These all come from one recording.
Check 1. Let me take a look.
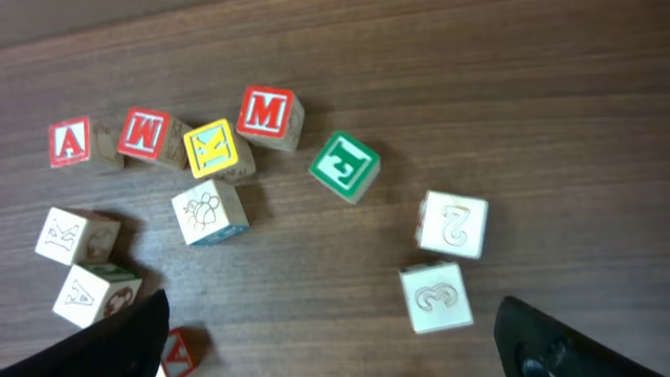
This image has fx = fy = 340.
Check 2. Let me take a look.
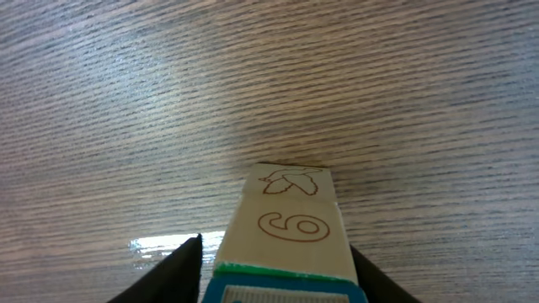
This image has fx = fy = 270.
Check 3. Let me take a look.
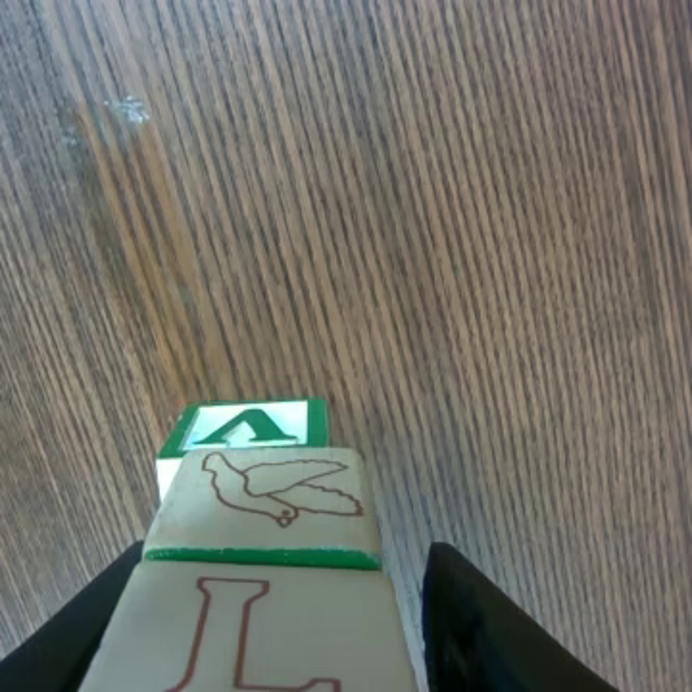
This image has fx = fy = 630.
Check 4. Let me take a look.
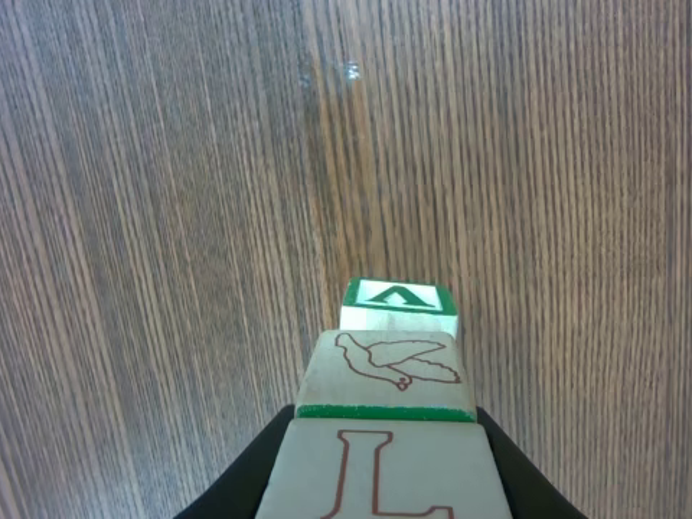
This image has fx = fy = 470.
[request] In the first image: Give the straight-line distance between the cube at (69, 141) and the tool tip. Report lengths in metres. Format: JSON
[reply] {"answer_m": 0.23}
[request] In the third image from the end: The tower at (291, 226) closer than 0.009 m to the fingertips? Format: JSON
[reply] {"answer": false}
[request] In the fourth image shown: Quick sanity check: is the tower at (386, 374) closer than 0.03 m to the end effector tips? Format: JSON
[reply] {"answer": true}
